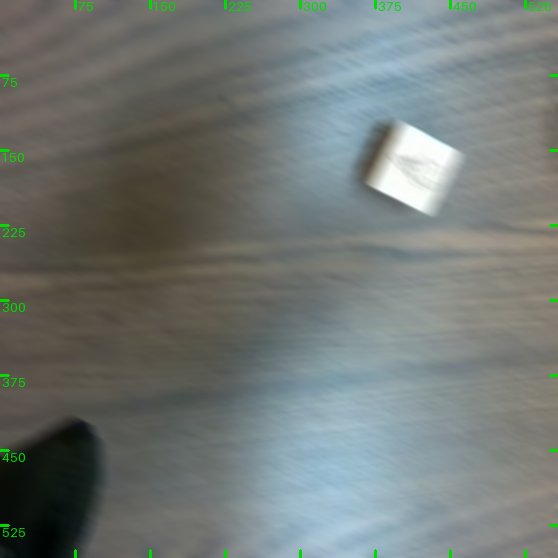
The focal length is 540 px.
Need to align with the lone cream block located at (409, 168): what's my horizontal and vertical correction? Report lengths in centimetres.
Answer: 2.1 centimetres right and 0.7 centimetres up in the gripper frame.
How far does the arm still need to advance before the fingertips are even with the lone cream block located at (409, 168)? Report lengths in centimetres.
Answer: Something like 15.3 centimetres.
